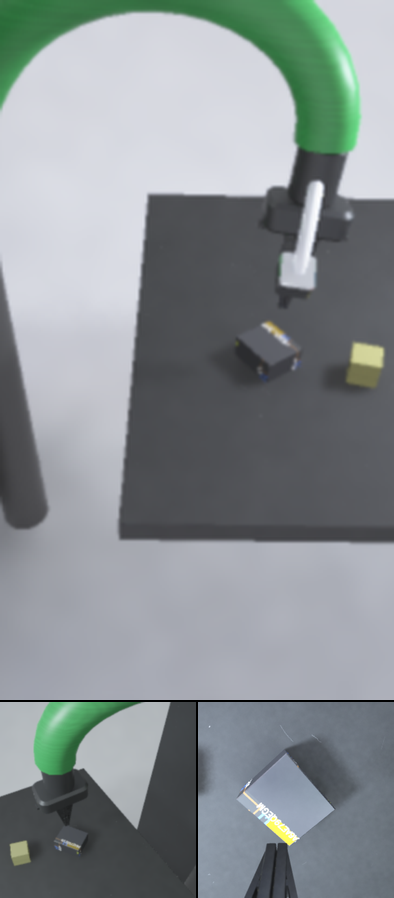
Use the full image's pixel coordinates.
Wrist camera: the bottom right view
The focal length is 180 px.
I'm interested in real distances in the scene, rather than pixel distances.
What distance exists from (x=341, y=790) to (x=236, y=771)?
104 mm

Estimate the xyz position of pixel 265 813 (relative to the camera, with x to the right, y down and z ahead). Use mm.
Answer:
(-25, 11, 147)

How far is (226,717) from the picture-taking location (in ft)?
0.480

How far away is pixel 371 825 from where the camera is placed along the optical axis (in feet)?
0.663

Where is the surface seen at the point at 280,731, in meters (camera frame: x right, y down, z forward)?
(-0.014, -0.060, 0.155)

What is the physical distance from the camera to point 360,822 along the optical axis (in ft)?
0.653

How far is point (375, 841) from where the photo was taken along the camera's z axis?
0.211 meters

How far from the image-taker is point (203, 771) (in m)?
0.160

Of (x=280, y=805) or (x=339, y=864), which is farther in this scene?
(x=339, y=864)

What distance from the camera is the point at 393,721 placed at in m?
0.163

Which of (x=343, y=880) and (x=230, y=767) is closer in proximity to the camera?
(x=230, y=767)

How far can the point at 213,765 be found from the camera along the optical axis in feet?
0.521

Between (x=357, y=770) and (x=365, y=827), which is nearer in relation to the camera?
(x=357, y=770)

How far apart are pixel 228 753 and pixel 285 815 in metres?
0.074

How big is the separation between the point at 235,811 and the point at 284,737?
0.282 feet

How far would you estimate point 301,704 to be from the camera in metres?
0.150

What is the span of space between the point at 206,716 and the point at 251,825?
4.16 inches
